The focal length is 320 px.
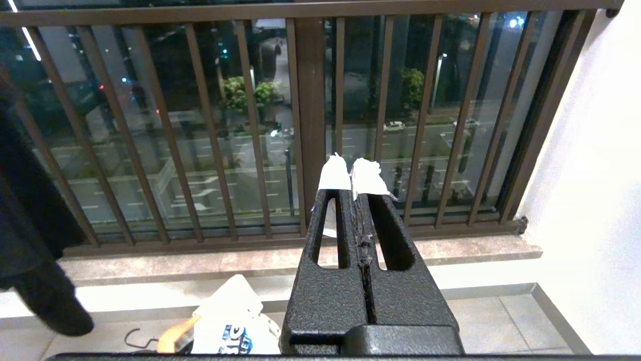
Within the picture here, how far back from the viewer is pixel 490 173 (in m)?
1.156

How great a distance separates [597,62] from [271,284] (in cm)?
125.1

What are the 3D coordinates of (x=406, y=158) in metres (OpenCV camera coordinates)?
(0.276, -0.069, 1.077)

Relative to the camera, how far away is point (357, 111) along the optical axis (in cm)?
97.0

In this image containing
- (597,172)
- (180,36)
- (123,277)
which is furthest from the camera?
(123,277)

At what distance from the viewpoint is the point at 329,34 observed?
85.2cm

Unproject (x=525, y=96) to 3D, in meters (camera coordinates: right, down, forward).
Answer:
(0.637, -0.259, 1.018)

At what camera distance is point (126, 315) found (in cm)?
127.2

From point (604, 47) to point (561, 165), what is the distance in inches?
13.66

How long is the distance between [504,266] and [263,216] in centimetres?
95.2

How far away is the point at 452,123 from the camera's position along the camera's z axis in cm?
102.0

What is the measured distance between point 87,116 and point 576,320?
1.740m

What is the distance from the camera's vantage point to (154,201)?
1.102 m

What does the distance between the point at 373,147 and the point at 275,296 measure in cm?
70.8

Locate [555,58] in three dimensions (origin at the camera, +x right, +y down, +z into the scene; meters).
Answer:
(0.674, -0.347, 0.937)

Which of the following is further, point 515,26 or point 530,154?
point 530,154

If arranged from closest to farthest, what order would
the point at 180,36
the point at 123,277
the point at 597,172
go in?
the point at 180,36
the point at 597,172
the point at 123,277

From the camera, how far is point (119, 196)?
1103 millimetres

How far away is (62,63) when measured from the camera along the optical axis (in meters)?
0.849

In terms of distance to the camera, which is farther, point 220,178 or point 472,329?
point 472,329

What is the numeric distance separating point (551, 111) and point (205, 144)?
1.084 metres

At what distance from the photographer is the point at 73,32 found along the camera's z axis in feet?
2.653

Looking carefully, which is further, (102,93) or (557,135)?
(557,135)
